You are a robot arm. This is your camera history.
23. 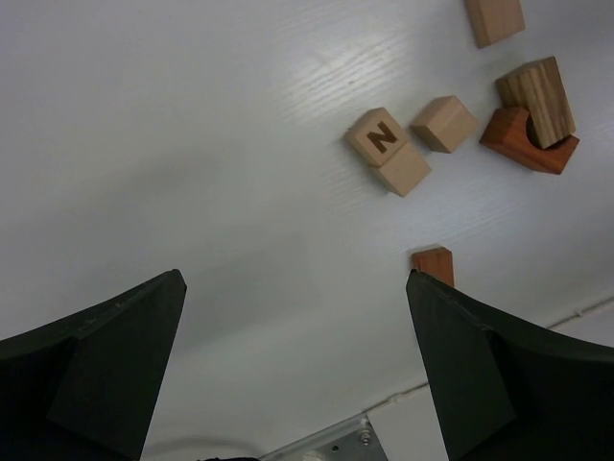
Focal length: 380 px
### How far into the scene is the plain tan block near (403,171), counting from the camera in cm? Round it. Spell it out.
twenty-seven centimetres

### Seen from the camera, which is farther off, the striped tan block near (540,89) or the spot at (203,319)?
the spot at (203,319)

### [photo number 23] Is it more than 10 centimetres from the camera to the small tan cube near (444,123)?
yes

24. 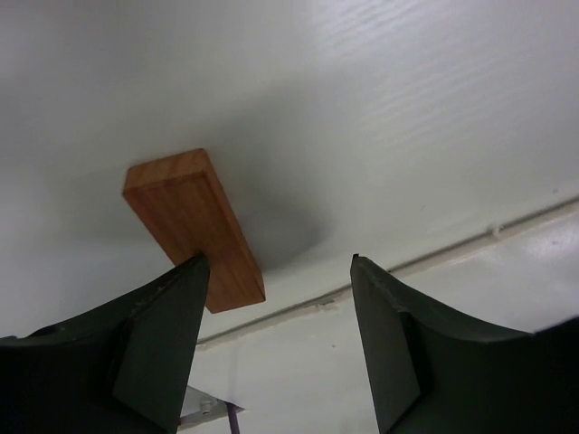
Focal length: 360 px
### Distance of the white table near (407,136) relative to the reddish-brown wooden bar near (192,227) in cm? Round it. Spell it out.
nine centimetres

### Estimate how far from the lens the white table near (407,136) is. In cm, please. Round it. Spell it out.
fourteen centimetres

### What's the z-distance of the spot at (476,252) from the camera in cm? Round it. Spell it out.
twenty centimetres

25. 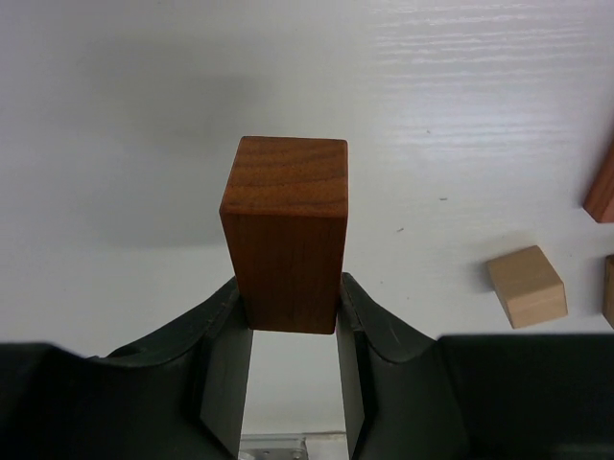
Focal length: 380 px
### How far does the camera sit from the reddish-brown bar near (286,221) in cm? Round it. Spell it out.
eight centimetres

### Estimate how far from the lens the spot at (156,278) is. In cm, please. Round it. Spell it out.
twenty-three centimetres

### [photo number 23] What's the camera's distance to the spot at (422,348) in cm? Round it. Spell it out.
thirteen centimetres

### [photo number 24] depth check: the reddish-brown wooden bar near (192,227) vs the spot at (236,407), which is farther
the spot at (236,407)

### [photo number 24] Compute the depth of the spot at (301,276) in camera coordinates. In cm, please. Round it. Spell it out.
twenty centimetres

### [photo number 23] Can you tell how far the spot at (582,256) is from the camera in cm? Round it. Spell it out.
thirty-four centimetres

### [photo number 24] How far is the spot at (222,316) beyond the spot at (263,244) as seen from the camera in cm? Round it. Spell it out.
four centimetres

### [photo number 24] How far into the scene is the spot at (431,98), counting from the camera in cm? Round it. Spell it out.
thirteen centimetres

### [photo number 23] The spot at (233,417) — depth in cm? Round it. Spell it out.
thirty-four centimetres

